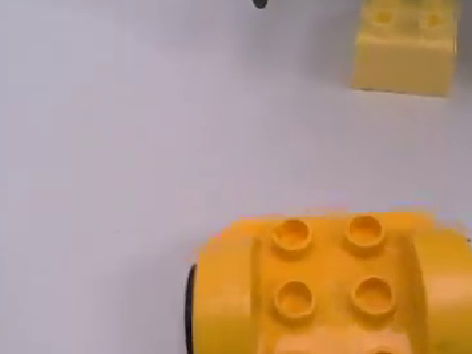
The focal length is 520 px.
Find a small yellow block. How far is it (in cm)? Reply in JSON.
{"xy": [406, 41], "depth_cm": 16.3}
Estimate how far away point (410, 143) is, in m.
0.16
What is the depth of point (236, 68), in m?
0.19
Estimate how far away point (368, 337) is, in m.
0.10
